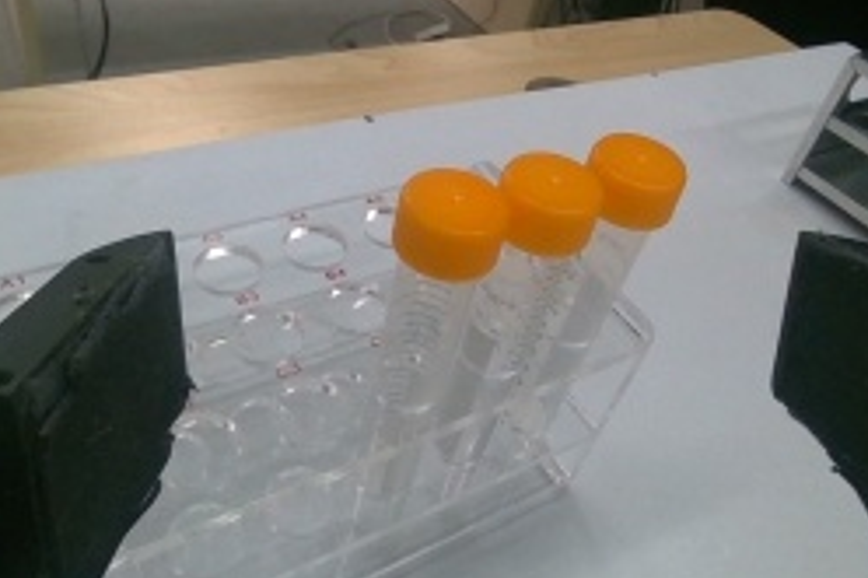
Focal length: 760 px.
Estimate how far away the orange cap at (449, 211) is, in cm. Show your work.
True size ≈ 2.1 cm
Endpoints: (449, 169), (449, 278)
Apparent size = 278 − 169 = 109 px
Distance from the camera = focal length × true size ÷ apparent size = 760 × 2.1 ÷ 109 = 14.6 cm
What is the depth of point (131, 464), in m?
0.081
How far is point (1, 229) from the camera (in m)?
0.288
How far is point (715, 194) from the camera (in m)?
0.379
